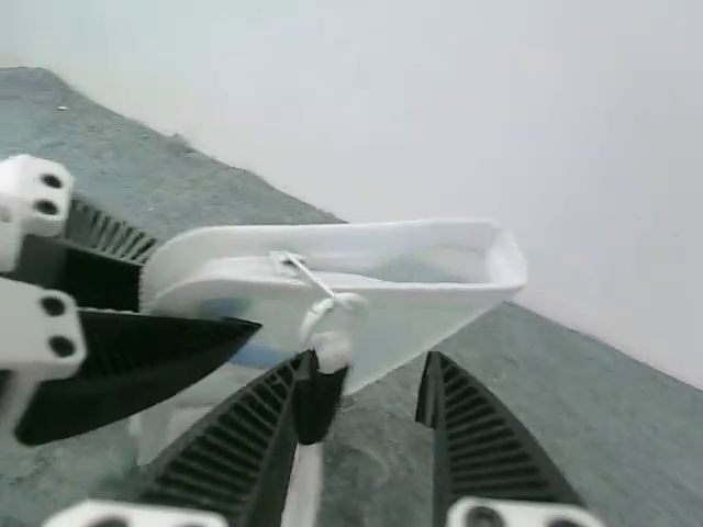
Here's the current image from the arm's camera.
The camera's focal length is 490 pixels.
| proximity winner the point at (x=181, y=68) vs the point at (x=491, y=71) | the point at (x=491, y=71) |
| the point at (x=111, y=167) distance from viewpoint | 49.8 cm |
| farther from lens, the point at (x=632, y=281) or the point at (x=243, y=396) | the point at (x=632, y=281) |
| camera-to-point at (x=678, y=363) distance | 45.7 cm |
